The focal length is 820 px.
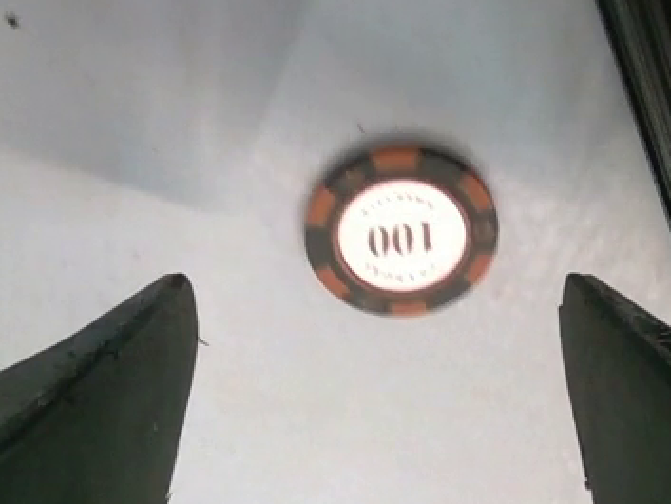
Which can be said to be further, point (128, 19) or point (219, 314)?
point (219, 314)

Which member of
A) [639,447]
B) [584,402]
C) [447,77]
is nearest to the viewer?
[639,447]

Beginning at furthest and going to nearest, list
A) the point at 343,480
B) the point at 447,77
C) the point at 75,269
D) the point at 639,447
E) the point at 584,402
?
the point at 343,480
the point at 75,269
the point at 447,77
the point at 584,402
the point at 639,447

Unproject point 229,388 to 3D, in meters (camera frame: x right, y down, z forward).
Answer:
(-0.024, 0.031, 0.194)

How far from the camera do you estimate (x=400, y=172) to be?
0.162 m

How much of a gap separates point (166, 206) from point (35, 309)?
0.040 m

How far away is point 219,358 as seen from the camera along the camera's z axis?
0.190 metres

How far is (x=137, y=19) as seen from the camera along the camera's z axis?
14.8cm

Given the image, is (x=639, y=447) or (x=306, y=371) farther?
(x=306, y=371)

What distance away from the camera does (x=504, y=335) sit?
18.5cm

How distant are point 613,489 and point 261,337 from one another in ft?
0.300

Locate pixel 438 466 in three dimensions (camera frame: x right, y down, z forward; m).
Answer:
(0.026, 0.054, 0.207)

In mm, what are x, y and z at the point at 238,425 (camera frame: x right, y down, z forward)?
(-23, 41, 201)

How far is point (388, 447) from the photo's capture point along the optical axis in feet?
0.670

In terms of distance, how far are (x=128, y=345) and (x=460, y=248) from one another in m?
0.081

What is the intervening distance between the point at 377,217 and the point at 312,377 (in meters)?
0.045

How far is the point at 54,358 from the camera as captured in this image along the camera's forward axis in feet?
0.350

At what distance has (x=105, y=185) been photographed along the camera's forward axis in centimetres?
16.6

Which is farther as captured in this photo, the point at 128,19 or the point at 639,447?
the point at 128,19

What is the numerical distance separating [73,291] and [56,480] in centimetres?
9.7

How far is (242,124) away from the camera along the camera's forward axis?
0.158m

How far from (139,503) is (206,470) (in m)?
0.094

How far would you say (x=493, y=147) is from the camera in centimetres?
16.0
